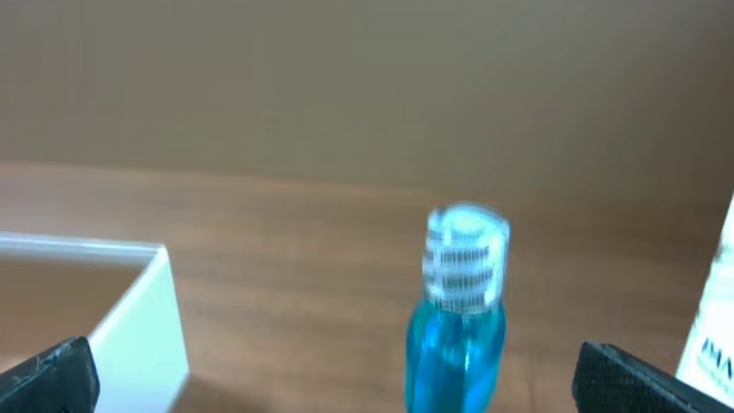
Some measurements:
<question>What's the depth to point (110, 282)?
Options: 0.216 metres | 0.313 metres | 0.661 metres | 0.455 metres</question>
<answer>0.313 metres</answer>
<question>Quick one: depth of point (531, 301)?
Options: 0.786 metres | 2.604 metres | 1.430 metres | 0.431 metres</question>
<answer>0.431 metres</answer>
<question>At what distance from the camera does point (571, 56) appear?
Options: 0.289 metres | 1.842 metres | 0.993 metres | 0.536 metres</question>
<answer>0.536 metres</answer>
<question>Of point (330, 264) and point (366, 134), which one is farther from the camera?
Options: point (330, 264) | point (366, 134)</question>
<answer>point (366, 134)</answer>
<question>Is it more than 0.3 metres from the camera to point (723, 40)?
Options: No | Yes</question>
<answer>Yes</answer>
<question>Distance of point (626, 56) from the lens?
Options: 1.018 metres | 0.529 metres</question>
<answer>0.529 metres</answer>
